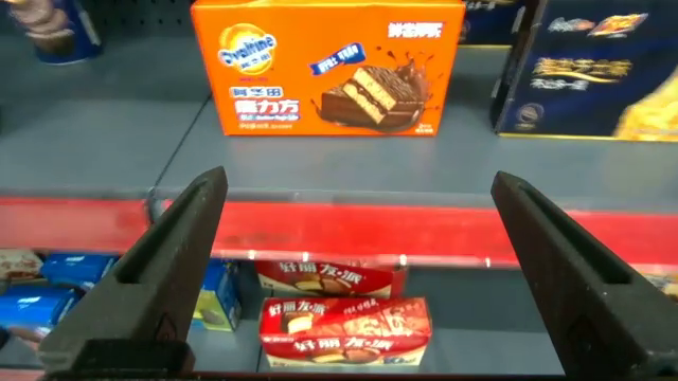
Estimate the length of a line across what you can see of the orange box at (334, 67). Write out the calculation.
Actual span ≈ 17.3 cm
Endpoints: (206, 67), (451, 67)
Span in the image = 451 - 206 = 245 px
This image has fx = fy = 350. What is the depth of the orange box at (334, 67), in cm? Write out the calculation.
Depth = focal length × actual span / span in the image = 350 × 17.3 / 245 = 24.7 cm
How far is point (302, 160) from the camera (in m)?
0.264
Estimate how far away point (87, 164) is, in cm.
26.9
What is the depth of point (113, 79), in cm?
36.5
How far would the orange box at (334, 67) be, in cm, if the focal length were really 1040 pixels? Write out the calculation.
Depth = focal length × actual span / span in the image = 1040 × 17.3 / 245 = 73.4 cm
